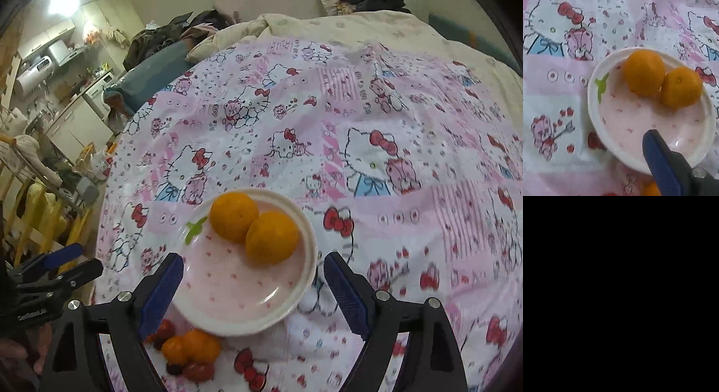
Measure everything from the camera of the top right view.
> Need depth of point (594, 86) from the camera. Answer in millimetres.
Approximately 262 millimetres
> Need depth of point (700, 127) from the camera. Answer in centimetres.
Approximately 29 centimetres
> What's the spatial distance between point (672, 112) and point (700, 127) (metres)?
Approximately 0.05 metres
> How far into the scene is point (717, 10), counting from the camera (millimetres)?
Approximately 459 millimetres
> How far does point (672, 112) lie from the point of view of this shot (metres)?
Approximately 0.31 metres
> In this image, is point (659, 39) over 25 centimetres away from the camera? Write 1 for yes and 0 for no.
1
